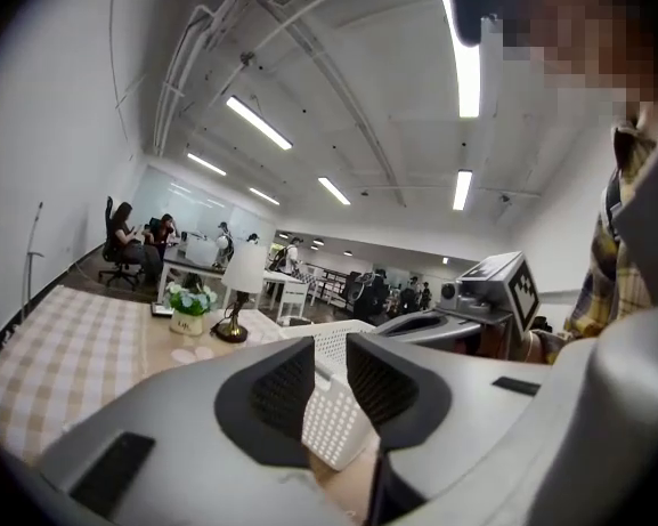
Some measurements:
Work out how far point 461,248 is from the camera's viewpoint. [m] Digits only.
3.47
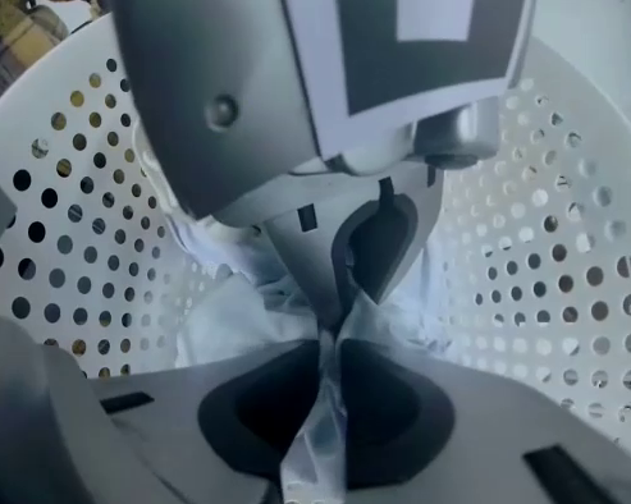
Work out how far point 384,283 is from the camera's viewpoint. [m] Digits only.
0.12
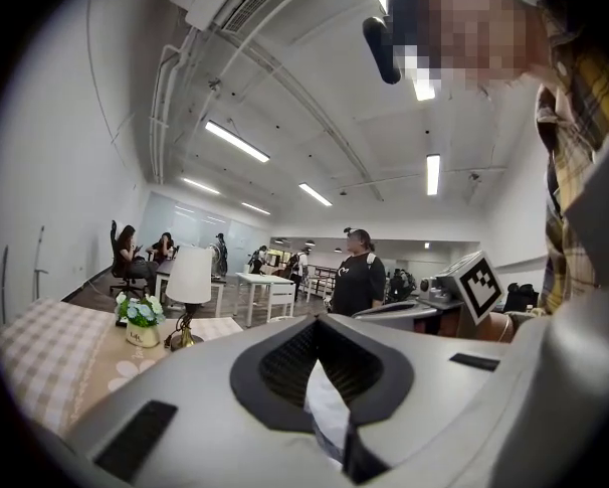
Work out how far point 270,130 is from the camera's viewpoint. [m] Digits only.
2.20
